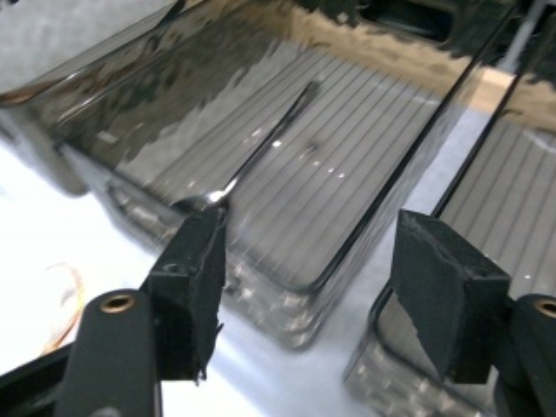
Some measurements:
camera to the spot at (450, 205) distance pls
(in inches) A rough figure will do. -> 9 inches
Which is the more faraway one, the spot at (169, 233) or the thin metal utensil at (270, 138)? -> The thin metal utensil at (270, 138)
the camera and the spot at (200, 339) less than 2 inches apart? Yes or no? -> No
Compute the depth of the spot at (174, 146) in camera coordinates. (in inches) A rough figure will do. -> 11 inches
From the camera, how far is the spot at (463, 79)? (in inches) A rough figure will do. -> 8 inches
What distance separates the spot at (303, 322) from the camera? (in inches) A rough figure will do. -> 6 inches
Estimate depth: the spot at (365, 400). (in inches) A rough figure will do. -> 7 inches
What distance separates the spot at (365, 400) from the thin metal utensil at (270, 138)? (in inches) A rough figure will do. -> 7 inches
